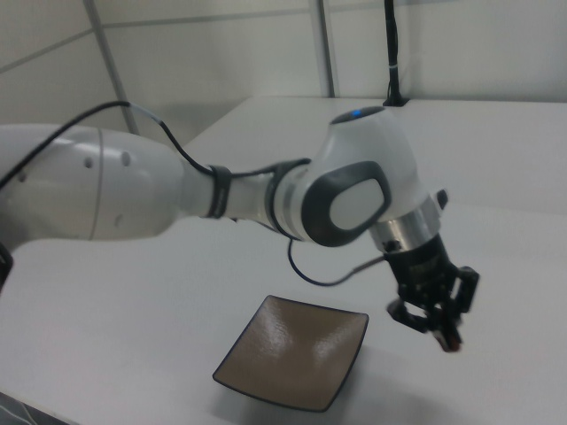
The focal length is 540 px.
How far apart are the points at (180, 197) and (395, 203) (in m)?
0.255
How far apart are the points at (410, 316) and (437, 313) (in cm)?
3.5
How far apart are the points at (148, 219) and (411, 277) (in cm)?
34.7
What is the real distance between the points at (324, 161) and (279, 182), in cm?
7.1
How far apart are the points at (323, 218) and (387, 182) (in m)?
0.095
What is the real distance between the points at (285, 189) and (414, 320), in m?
0.260
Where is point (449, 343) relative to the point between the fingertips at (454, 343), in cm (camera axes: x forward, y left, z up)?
-1.5, 1.2, 0.5
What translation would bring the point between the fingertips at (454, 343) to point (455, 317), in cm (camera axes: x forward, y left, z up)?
-2.7, 0.7, 4.2
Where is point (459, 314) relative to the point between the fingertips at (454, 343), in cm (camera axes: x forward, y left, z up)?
-2.6, 0.2, 4.6
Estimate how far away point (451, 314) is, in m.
0.724
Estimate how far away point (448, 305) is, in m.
0.714
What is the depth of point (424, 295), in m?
0.700
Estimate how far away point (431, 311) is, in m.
0.712
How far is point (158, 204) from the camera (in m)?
0.500
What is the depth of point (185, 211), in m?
0.606
